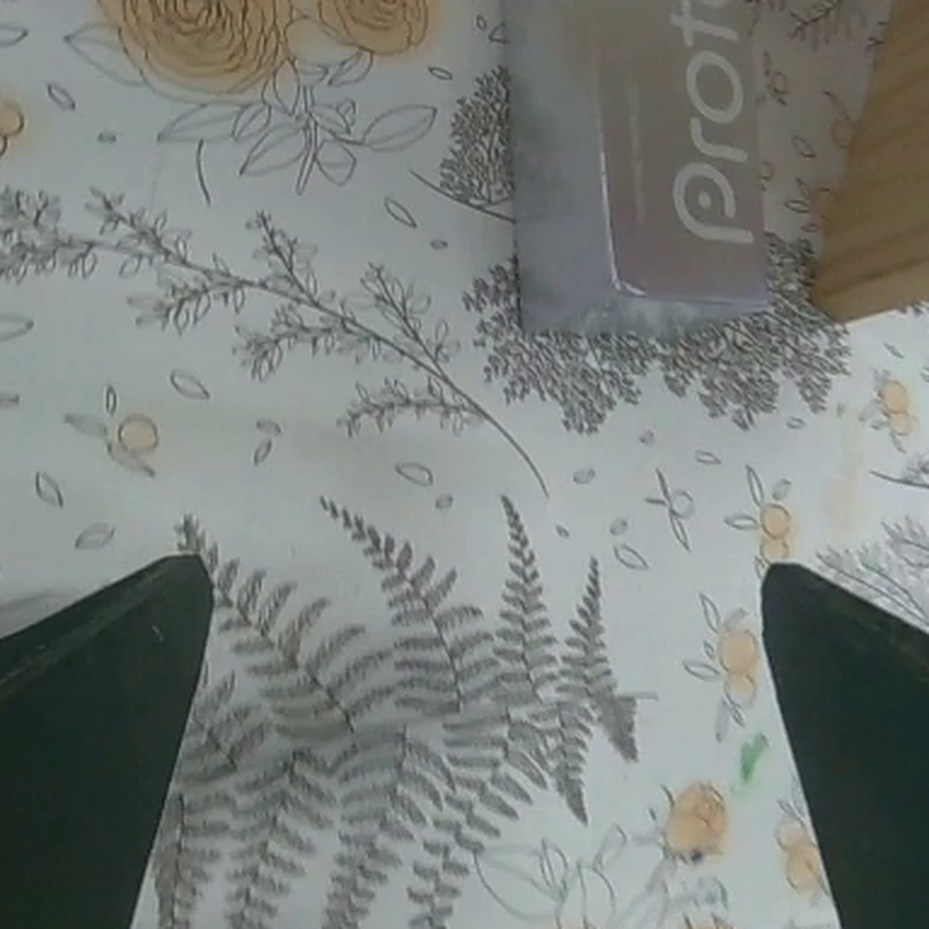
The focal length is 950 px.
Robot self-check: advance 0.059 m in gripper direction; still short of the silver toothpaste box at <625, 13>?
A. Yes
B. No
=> A.
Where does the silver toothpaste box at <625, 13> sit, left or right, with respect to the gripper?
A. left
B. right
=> B.
